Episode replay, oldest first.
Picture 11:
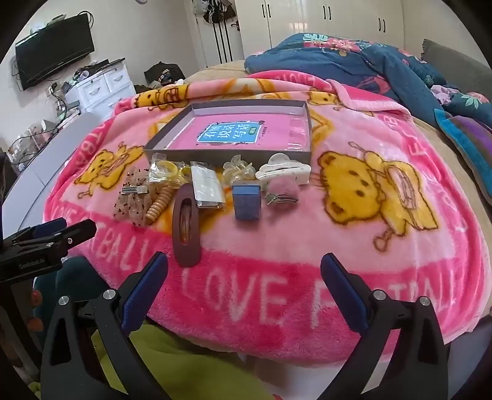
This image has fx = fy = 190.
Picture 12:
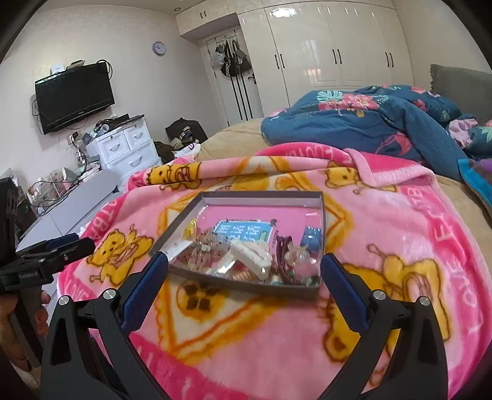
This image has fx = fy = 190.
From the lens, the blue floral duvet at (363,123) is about 18.5 in away.
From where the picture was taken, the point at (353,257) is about 10.2 in away.
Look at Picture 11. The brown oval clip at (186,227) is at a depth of 8.5 in.
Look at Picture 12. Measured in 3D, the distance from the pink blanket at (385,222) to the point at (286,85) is 100.3 in.
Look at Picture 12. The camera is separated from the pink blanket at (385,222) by 11.4 in.
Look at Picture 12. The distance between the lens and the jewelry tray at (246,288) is 9.8 in.
